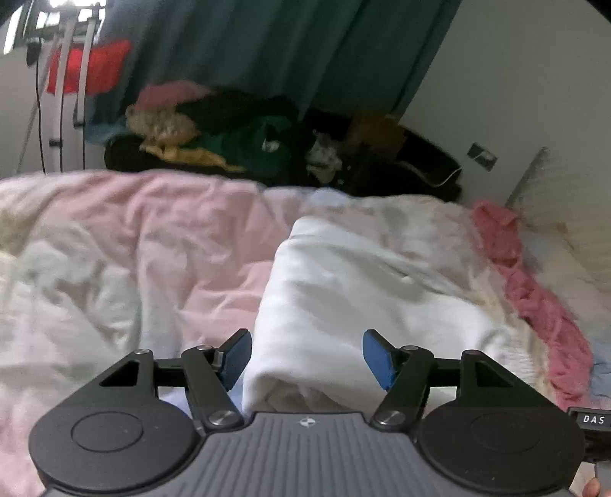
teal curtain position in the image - (267, 50)
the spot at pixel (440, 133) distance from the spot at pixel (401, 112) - 28.7 centimeters.
